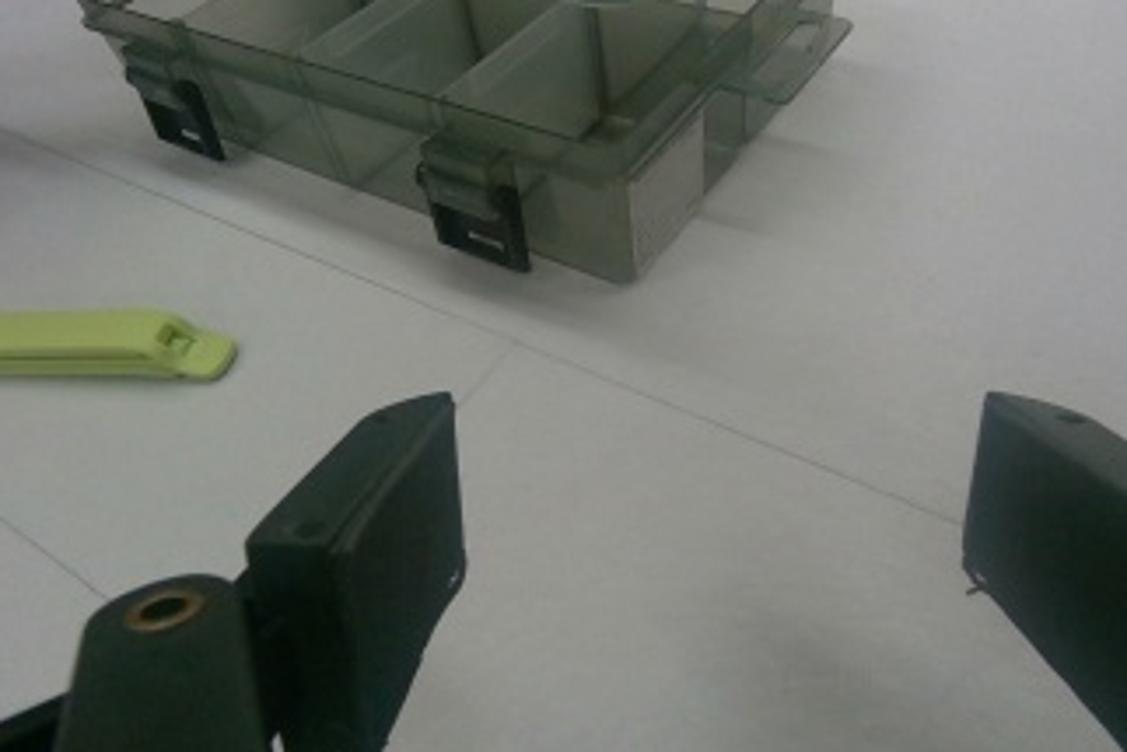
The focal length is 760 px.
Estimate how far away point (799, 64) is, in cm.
18.4
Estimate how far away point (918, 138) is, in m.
0.22
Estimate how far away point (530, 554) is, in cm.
14.9
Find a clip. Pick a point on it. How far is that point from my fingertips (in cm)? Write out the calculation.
Where the fingertips would meet: at (702, 452), depth ~ 11.2 cm
Clip: at (92, 344), depth ~ 17.6 cm
Forward = object depth - fingertip depth = 17.6 - 11.2 = 6.4 cm
Right of the fingertips ~ -13.7 cm
Down from the fingertips ~ -2.1 cm
Straight-line distance = sqrt(forward**2 + right**2 + down**2) = sqrt(6.4**2 + (-13.7)**2 + (-2.1)**2) = 15.3 cm
